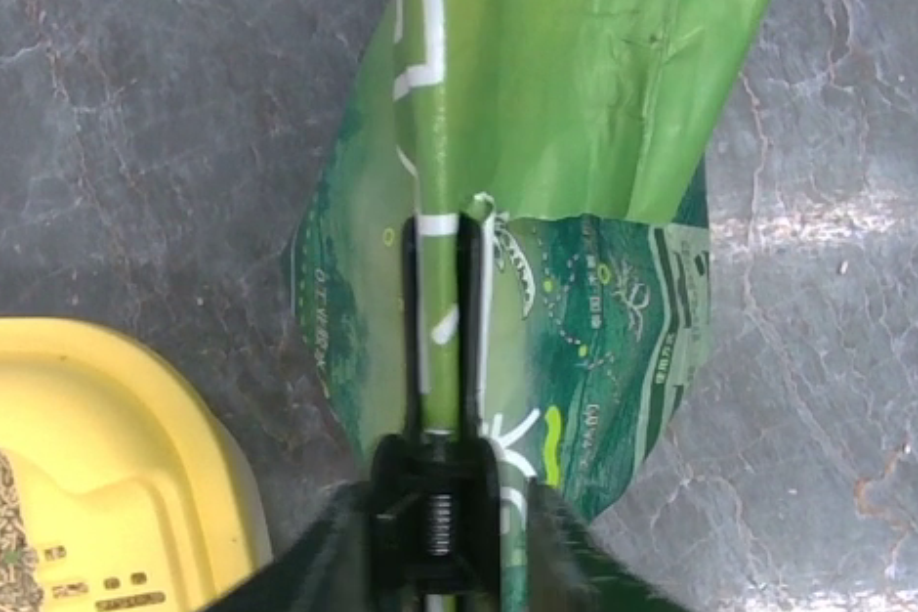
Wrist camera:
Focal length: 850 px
What's the depth to the green bag at <565, 32> in millimetres?
164 mm.

I need to center on the green bag at <565, 32>. Shift left or right?
Right, as far as I can tell.

